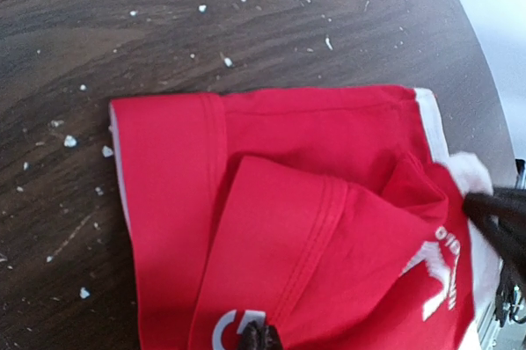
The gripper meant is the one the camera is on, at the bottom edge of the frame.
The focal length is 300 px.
What two moves in the plane normal to the approach direction would put the TCP in line with the red brief at (316, 231)? Answer in a sentence. Answer: Move the gripper 1.8 cm right and 3.7 cm up.
Approach-axis distance from fingertips to the red brief at (316, 231), please. Tell me briefly. Answer: Something like 1.2 cm.
